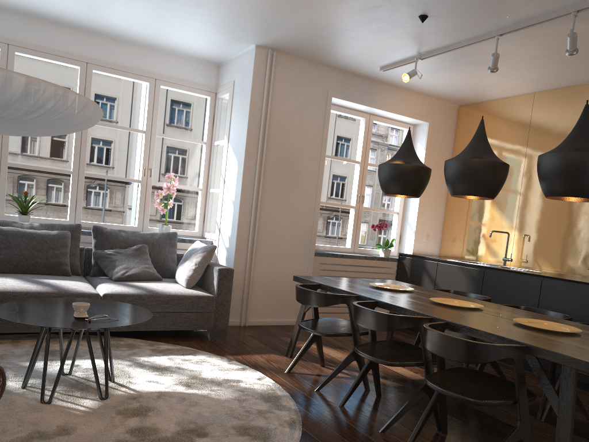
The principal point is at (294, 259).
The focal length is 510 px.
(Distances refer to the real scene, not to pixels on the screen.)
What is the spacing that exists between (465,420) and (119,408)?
6.81ft

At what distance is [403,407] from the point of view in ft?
9.48

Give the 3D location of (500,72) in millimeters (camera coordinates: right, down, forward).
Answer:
(2011, -1828, 4974)

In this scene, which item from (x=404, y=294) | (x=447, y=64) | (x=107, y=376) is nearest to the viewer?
(x=107, y=376)

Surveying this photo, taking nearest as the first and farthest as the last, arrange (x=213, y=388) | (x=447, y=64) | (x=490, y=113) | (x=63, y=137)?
(x=213, y=388), (x=447, y=64), (x=490, y=113), (x=63, y=137)

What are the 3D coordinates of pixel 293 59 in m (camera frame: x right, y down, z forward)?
(-0.01, -2.04, 5.19)

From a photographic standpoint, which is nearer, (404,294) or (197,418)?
(197,418)

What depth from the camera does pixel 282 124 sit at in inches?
205

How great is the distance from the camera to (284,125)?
17.1ft

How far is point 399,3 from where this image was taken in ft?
12.2

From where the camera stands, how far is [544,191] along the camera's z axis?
282 cm

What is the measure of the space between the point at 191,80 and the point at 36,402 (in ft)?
13.2

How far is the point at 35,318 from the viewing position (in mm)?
2664

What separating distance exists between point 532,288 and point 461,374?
2.28 meters

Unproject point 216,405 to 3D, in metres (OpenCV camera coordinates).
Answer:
(-0.45, 0.85, 2.97)

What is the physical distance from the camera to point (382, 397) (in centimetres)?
347

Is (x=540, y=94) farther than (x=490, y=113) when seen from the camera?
No

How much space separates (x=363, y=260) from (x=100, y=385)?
3.56m

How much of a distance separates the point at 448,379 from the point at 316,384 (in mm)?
1167

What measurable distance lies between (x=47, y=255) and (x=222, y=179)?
1.94 m

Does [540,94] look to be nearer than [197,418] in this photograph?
No

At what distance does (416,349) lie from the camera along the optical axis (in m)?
3.19

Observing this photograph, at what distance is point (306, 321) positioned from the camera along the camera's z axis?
12.5ft
